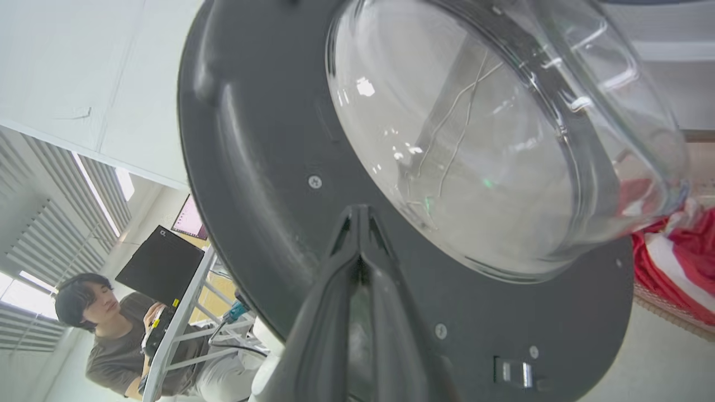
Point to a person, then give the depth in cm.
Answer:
[111,340], 93.9 cm

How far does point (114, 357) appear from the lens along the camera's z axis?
907 millimetres

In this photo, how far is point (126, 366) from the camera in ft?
2.950

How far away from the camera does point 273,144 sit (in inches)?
5.69

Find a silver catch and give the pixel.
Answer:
(514, 371)

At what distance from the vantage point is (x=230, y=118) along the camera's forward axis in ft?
0.460

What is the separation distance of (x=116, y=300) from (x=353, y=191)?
1.281 metres

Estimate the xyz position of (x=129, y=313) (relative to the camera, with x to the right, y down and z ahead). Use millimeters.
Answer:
(-839, 431, 1005)

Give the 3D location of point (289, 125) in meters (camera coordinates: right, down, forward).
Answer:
(-0.036, -0.040, 0.151)

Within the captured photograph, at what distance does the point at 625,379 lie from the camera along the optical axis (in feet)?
1.428

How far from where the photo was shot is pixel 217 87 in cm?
14.3

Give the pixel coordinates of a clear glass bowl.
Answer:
(475, 139)

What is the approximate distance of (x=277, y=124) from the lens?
148 mm

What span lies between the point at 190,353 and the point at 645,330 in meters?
1.359

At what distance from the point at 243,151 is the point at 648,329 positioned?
66.9 centimetres

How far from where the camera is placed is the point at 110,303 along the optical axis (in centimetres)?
97.4
